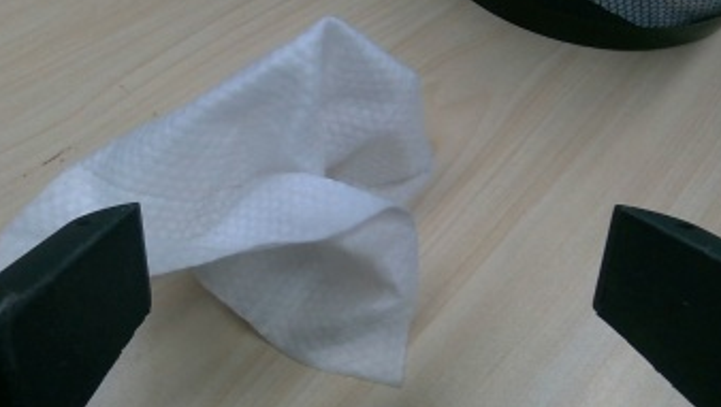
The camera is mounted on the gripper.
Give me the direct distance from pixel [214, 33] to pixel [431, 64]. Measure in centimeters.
about 11.3 cm
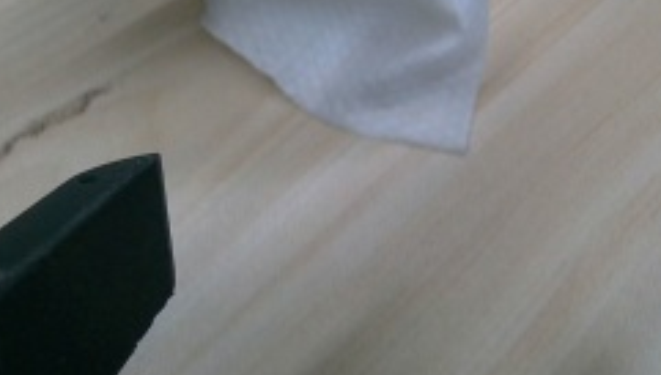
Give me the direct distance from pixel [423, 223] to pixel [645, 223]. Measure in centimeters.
about 5.2 cm
